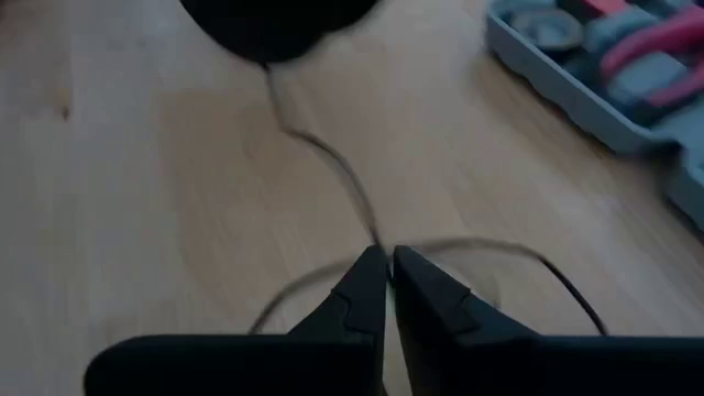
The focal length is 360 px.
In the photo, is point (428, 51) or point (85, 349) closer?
point (85, 349)

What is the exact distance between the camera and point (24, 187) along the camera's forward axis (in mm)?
187

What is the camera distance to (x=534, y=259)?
0.164 meters

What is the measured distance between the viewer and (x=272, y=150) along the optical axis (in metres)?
0.196

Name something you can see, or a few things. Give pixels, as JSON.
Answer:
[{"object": "wire", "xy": [374, 237]}]

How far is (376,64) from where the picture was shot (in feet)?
0.741

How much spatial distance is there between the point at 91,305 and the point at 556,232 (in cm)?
21.6

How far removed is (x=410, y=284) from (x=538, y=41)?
0.634ft

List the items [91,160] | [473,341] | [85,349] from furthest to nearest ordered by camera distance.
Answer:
[91,160] > [85,349] > [473,341]

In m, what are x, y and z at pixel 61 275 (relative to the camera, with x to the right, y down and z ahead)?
(-0.136, 0.035, 0.164)

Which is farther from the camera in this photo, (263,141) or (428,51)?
(428,51)

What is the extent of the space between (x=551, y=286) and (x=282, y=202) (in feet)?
0.430

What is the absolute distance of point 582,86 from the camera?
179 millimetres

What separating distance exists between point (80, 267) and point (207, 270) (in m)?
0.061

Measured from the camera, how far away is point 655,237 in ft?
0.550

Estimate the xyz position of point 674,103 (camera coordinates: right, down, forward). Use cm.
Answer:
(16.2, -4.8, 17.8)

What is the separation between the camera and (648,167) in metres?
0.185

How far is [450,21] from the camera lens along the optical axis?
0.245 meters
